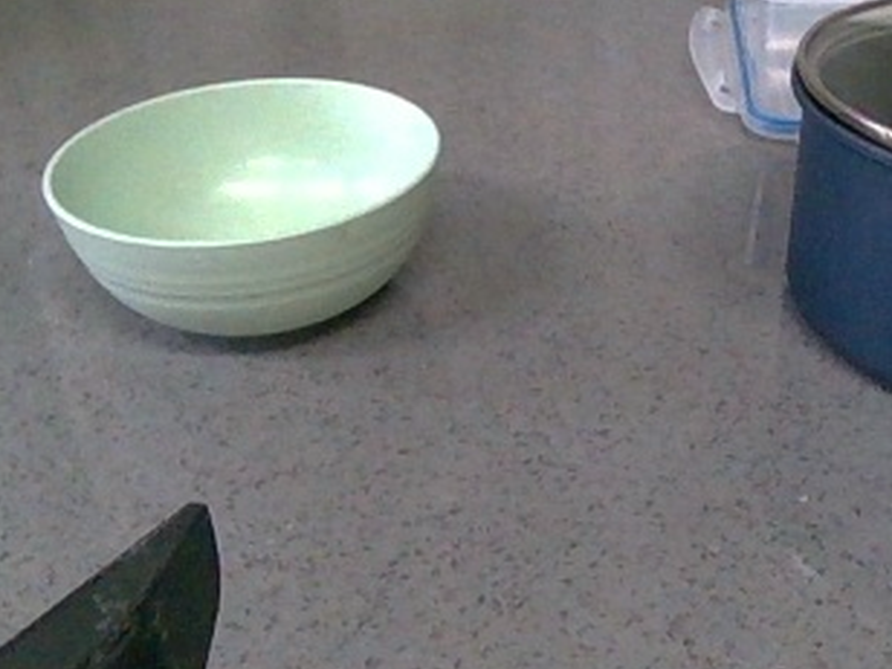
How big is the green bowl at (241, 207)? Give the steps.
Real size ≈ 12.4 cm
Edges: (50, 207), (427, 207)
Apparent size = 427 - 50 = 377 px
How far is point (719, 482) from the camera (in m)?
0.339
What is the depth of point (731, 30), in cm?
65.9
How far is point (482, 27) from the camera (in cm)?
69.2
